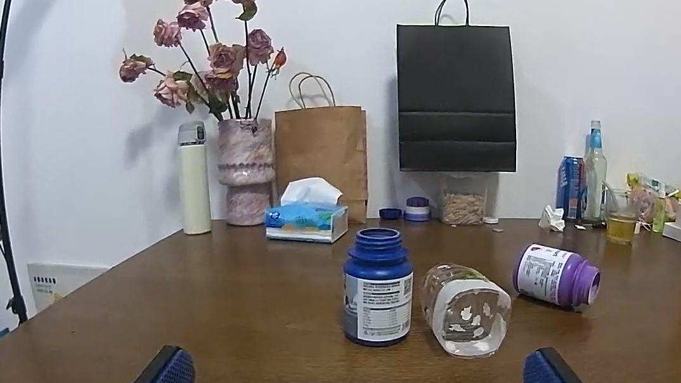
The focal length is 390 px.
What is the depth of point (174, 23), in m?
0.672
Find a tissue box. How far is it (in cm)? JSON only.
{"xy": [291, 222], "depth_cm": 69.7}
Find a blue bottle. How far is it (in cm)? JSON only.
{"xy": [376, 271], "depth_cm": 32.6}
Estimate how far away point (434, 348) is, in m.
0.337
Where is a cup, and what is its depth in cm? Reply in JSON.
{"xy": [619, 202], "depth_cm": 73.1}
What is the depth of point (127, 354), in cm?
30.7
